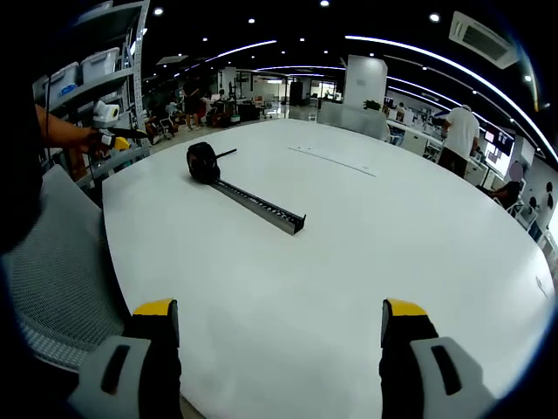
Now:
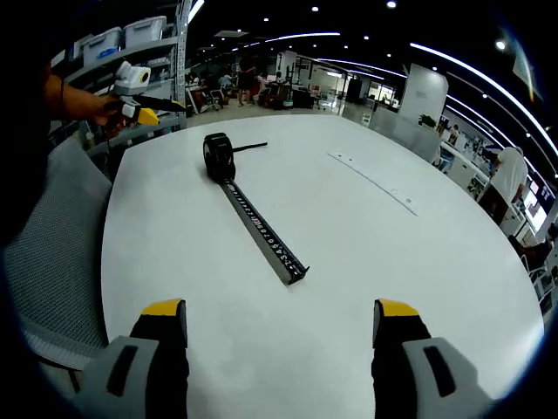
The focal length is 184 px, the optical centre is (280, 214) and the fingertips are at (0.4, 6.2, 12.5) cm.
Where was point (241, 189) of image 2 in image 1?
[231, 184]
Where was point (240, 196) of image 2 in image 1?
[230, 188]
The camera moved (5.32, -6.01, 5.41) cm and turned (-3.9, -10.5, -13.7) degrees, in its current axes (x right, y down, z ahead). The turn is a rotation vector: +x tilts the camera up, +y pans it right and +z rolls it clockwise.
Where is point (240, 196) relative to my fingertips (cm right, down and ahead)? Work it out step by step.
Match in image 1: (230, 188)
Lens distortion: small
With the camera's turn undone = (230, 188) rotated by (3.9, 10.5, 13.7) degrees = (273, 169)
Parallax in x = 273 − 240 = 33 px
Pixels from centre = 273 − 280 = -7 px
Depth = (focal length × move right − pixels from centre × move ahead) ÷ parallax = (184 × 5.32 − (-7) × 5.41) ÷ 33 = (978.88 − (-37.87)) ÷ 33 = 1016.75 ÷ 33 = 30.8 cm
Right of the camera ≈ -7.0 cm
Down from the camera ≈ -3.1 cm
From the fingertips = (right, down, depth) − fingertips = (-7.0, -3.1, 30.8) − (0.4, 6.2, 12.5) = (-7.4, -9.3, 18.3) cm
Between the fingers? no
